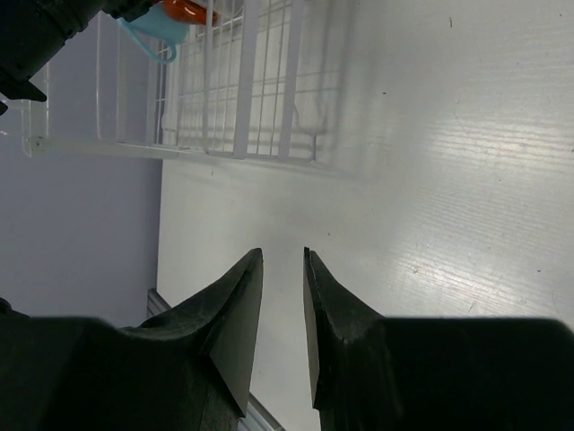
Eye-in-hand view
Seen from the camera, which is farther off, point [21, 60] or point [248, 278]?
point [21, 60]
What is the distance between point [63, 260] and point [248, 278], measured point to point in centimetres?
approx. 75.3 cm
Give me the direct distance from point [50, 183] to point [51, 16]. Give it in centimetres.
approx. 51.4 cm
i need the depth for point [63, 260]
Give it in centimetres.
approx. 71.1 cm
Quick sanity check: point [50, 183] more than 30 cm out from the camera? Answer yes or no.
yes
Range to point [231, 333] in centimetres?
approx. 8.9 cm
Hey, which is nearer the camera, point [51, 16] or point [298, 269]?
point [51, 16]
